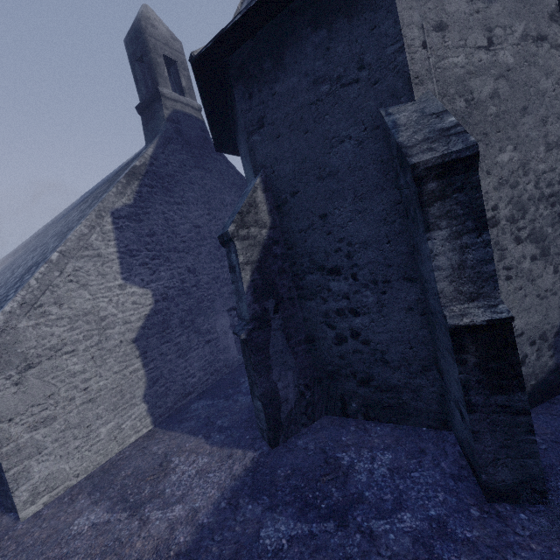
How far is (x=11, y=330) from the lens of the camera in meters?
5.15

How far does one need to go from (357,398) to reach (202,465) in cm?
316

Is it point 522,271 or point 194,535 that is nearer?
point 194,535

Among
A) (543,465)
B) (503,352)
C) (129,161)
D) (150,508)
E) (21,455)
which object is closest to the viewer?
(503,352)

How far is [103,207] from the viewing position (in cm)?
702

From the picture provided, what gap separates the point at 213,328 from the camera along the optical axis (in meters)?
9.39

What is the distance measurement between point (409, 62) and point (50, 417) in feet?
28.2

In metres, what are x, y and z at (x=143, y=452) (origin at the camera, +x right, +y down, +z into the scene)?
(-2.96, 3.75, 6.08)

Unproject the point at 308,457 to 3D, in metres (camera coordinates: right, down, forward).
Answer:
(0.48, 3.01, 4.76)

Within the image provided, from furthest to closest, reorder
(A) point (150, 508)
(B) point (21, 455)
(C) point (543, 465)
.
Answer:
1. (B) point (21, 455)
2. (A) point (150, 508)
3. (C) point (543, 465)

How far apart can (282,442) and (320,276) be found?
3.20 m

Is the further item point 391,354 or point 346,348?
point 346,348

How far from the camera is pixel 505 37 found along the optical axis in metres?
4.37

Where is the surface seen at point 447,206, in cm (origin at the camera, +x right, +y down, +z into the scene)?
(193, -84, 323)

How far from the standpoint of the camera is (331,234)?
16.4ft

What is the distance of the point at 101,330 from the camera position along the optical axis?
6.45 meters

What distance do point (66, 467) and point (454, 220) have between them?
26.1ft

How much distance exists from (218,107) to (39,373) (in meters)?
6.89

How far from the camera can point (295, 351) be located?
18.1 ft

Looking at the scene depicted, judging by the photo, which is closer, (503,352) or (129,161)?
(503,352)

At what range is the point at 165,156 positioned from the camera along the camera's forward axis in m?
8.91

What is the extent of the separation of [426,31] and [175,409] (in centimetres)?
944

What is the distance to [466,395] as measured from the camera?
328 centimetres
